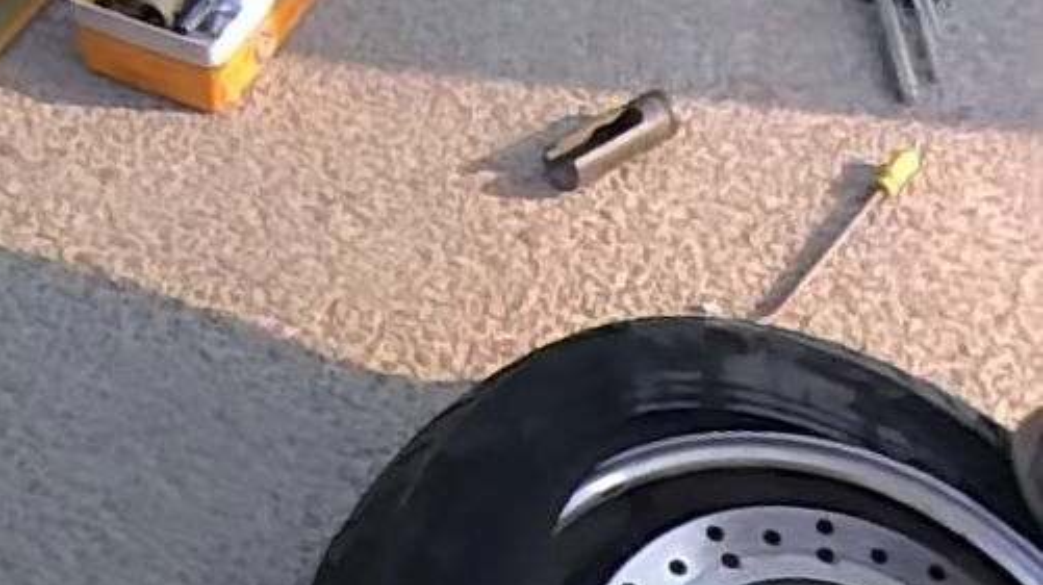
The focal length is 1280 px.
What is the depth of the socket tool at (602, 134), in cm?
70.6
